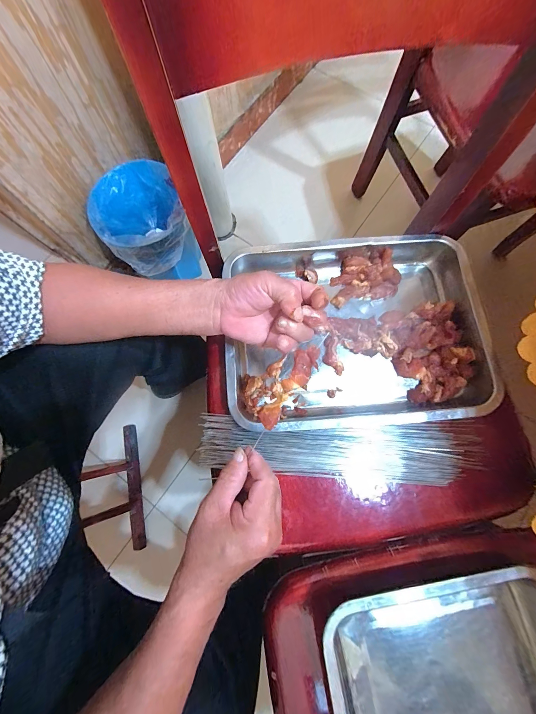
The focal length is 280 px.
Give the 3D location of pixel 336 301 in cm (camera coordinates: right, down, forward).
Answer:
(10.1, -8.4, 41.9)

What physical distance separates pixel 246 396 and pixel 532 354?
1.151 ft

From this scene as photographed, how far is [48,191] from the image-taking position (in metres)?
0.558

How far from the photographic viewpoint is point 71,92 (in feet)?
1.648

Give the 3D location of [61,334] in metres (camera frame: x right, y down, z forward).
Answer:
(-0.231, -0.026, 0.300)

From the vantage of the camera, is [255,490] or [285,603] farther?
[285,603]

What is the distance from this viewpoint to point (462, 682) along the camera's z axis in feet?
1.051

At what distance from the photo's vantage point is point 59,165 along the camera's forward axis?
1.804ft

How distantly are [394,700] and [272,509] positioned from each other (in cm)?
29.3

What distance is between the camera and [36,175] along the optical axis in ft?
1.719

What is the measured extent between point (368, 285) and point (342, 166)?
0.875m

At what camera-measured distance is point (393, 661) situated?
0.322 metres

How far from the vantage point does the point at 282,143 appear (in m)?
1.044

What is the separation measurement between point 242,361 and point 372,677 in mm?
395

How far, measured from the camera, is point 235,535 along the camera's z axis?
230 millimetres

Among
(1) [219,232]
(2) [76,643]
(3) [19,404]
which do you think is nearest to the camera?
(2) [76,643]

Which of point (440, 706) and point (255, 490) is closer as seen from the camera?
point (255, 490)

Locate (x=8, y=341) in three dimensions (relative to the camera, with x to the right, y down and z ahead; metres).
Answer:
(-0.258, -0.016, 0.266)

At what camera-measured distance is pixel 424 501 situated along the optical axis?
37.2cm

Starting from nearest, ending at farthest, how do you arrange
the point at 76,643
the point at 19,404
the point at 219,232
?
the point at 76,643 → the point at 19,404 → the point at 219,232

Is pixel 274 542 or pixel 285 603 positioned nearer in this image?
pixel 274 542

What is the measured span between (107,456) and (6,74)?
0.805 m

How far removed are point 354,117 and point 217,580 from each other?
1392 millimetres
